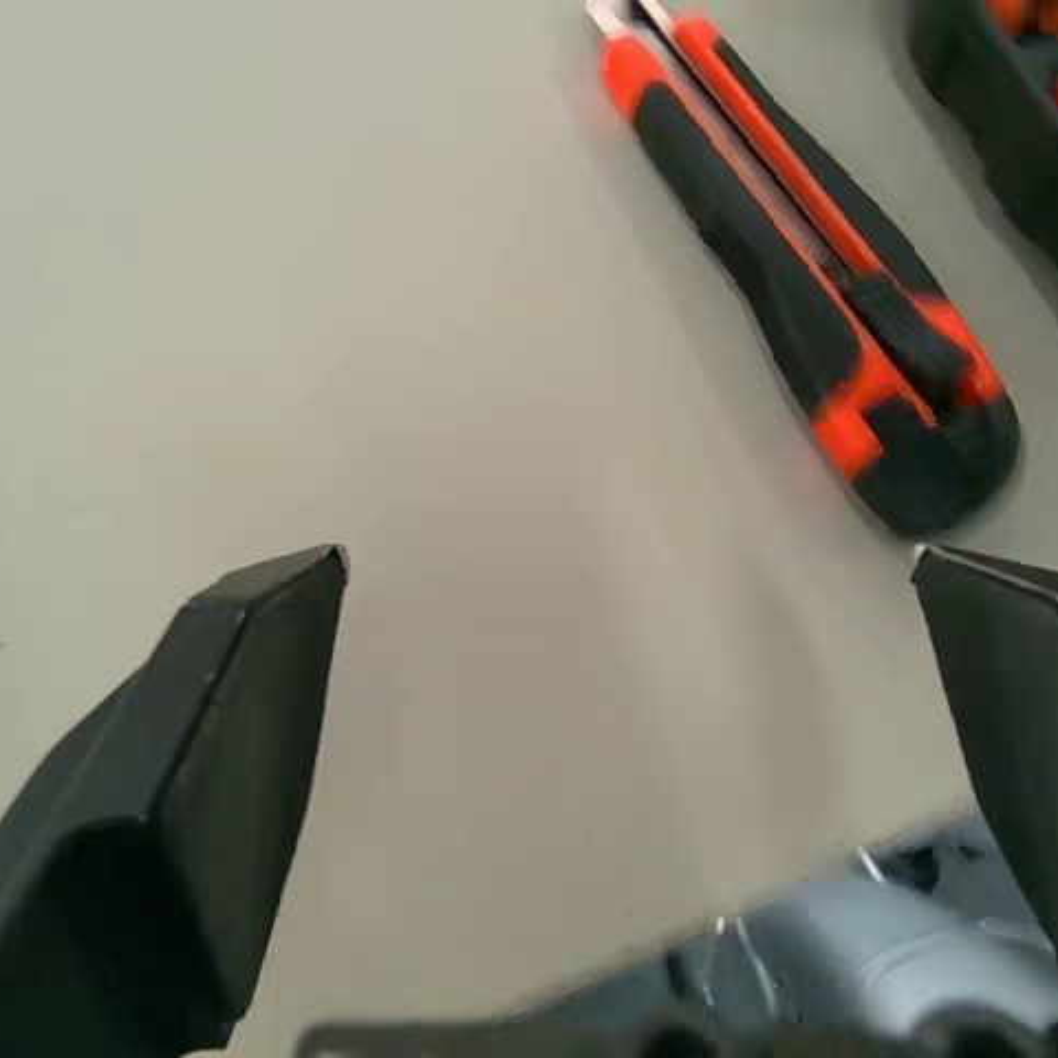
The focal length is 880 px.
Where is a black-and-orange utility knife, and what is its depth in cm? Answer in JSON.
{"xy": [898, 386], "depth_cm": 16.7}
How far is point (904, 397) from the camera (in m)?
0.166
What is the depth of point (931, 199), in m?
0.203
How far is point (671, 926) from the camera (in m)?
0.145
